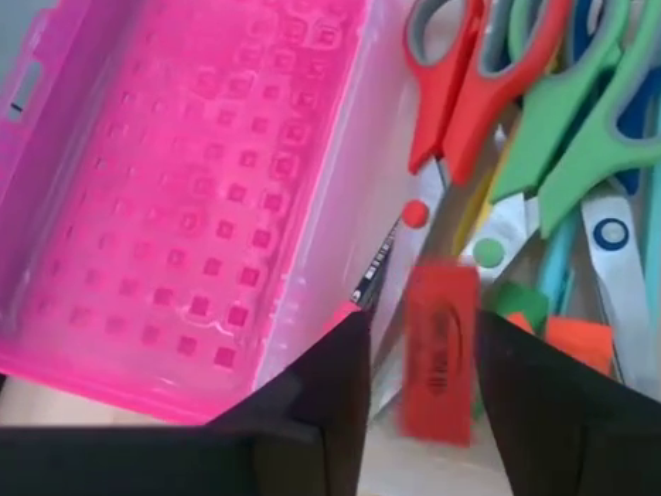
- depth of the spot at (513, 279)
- approx. 15.3 centimeters
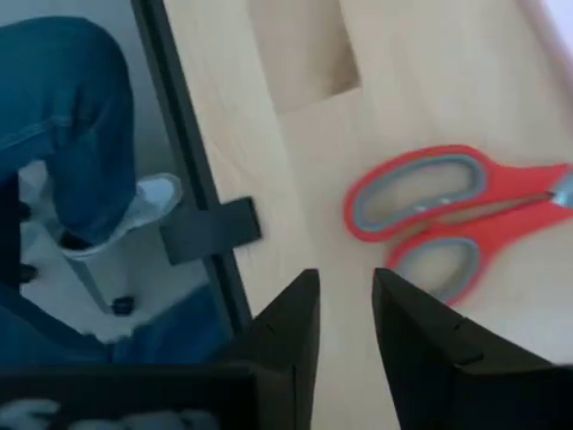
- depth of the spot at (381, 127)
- approx. 19.1 centimeters
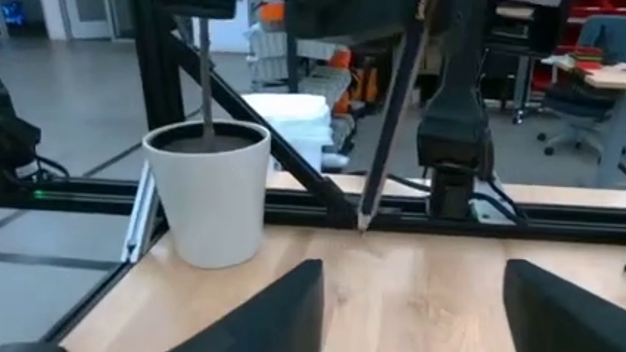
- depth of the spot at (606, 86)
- approx. 203.8 centimeters
